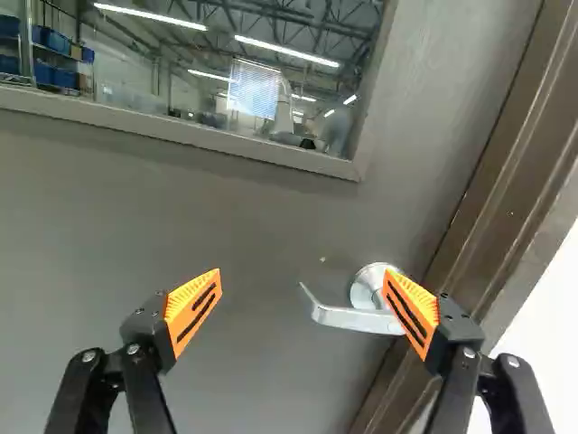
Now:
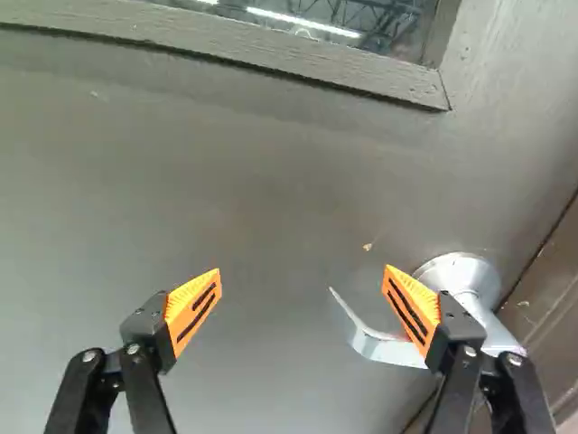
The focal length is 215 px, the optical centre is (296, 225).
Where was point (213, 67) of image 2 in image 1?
[220, 155]
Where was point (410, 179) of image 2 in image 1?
[342, 218]
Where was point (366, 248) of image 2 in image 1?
[321, 260]
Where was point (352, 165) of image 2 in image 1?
[306, 210]
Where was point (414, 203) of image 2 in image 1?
[346, 233]
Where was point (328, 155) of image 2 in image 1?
[290, 205]
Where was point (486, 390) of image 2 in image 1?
on the gripper
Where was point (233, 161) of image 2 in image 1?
[231, 207]
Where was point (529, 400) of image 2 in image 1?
on the gripper
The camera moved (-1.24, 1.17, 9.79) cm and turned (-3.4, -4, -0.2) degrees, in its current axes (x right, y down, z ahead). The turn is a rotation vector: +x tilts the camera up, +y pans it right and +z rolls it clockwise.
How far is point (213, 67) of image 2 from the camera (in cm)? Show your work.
Match in image 1: (220, 155)
Lens distortion: small
Corrected for the turn = (220, 155) rotated by (3.4, 4, 0.2) degrees = (235, 142)
Disparity in y = 142 - 67 = 75 px
Pixels from centre = 142 - 225 = -83 px
Depth = (focal length * move down - pixels from centre * move ahead) / disparity = (215 * 1.17 - (-83) * 9.79) / 75 = (251.55 - (-812.57)) / 75 = 1064.12 / 75 = 14.2 cm
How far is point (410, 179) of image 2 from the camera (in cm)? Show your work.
Match in image 1: (342, 218)
Lens distortion: small
Corrected for the turn = (342, 218) rotated by (3.4, 4, 0.2) degrees = (358, 205)
Disparity in x = 358 - 410 = -52 px
Pixels from centre = 358 - 296 = 62 px
Depth = (focal length * move right - pixels from centre * move ahead) / disparity = (215 * (-1.24) - 62 * 9.79) / (-52) = (-266.6 - 606.98) / (-52) = -873.58 / (-52) = 16.8 cm
